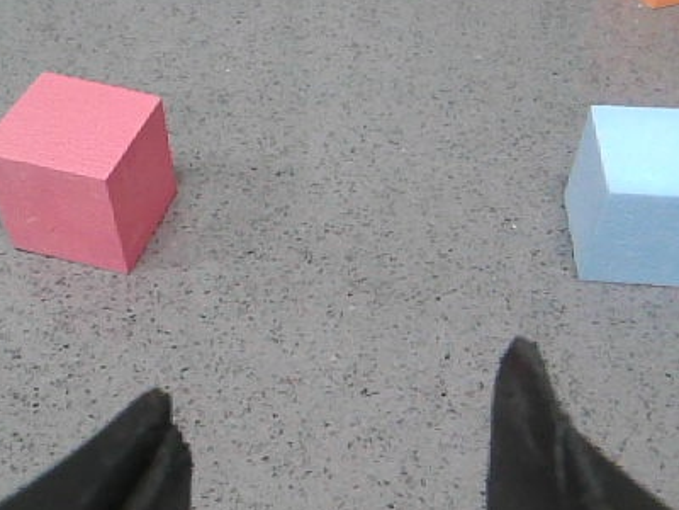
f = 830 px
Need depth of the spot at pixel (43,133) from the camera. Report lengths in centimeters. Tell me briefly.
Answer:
Close to 36.9 cm.
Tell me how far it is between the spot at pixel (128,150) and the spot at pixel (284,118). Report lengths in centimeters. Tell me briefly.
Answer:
About 13.3 cm.
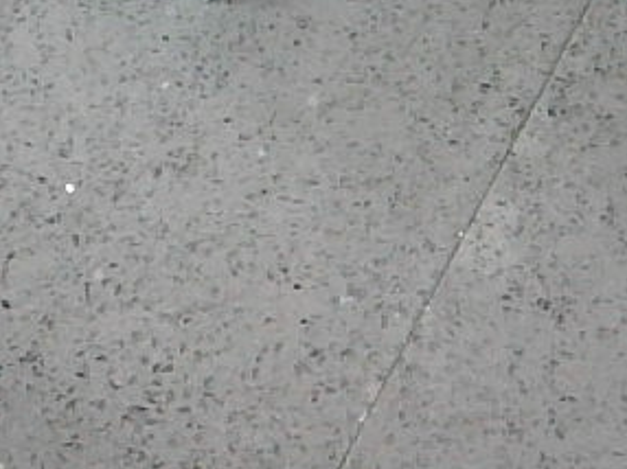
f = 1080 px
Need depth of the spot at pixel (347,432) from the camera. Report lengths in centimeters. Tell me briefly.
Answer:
Close to 29.5 cm.
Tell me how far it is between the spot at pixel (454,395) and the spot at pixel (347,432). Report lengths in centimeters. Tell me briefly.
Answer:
About 3.1 cm.
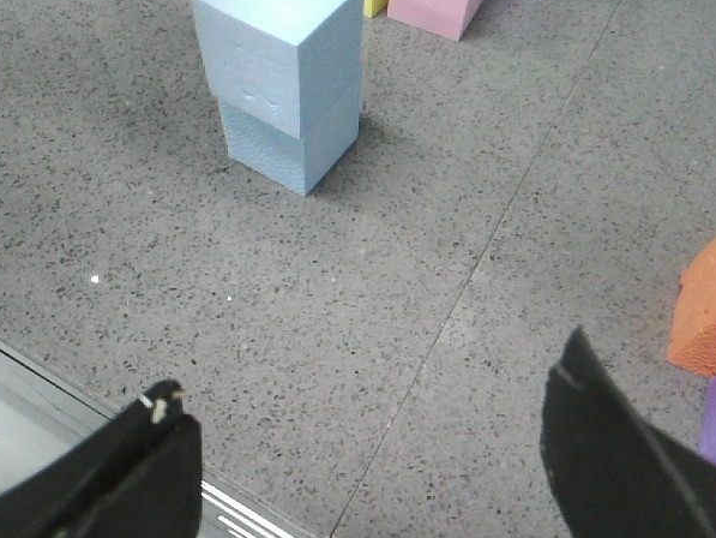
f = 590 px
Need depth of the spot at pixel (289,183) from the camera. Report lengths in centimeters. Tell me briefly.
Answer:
Close to 35.9 cm.
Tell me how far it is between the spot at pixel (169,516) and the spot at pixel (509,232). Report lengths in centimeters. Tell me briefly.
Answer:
About 29.0 cm.
